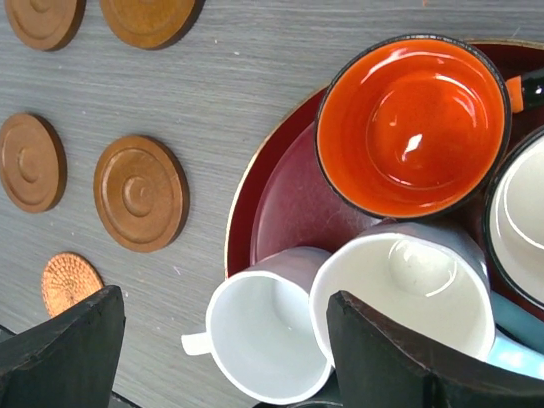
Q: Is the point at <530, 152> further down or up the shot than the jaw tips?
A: up
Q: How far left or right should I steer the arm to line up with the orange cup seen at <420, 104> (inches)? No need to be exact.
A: 5 inches right
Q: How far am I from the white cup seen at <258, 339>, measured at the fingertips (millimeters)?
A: 170 millimeters
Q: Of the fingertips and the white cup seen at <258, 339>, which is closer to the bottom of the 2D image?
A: the white cup seen at <258, 339>
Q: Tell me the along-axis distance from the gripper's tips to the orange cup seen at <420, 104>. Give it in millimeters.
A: 158 millimeters
